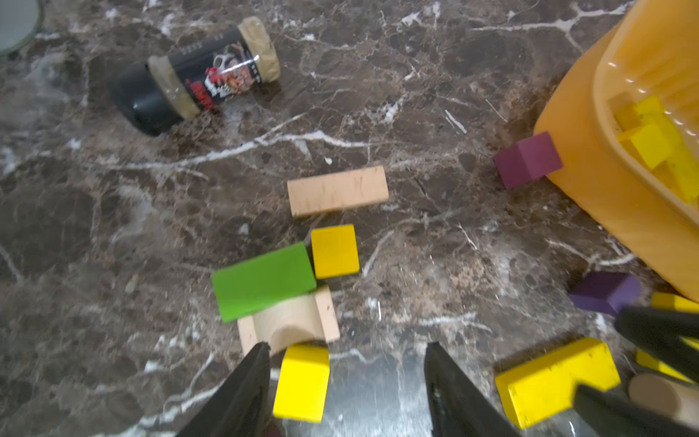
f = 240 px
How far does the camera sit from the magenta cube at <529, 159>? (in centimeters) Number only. 18.8
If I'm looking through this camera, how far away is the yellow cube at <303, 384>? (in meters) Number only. 0.150
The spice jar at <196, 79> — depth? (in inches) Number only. 6.4
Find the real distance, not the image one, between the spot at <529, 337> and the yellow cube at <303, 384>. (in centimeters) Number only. 18.3
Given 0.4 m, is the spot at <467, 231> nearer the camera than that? Yep
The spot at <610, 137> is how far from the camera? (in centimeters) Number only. 15.3
